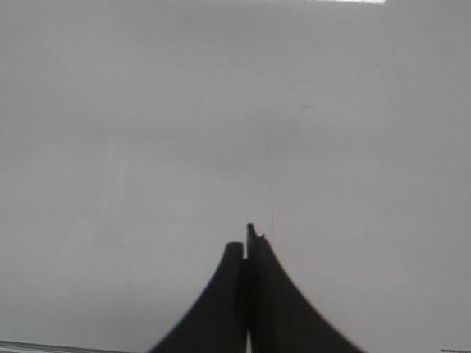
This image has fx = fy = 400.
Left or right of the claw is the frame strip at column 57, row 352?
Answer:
left
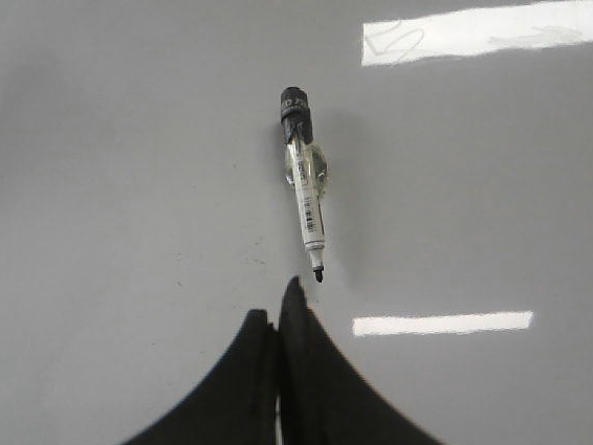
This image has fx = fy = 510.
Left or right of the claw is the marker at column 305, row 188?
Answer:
right
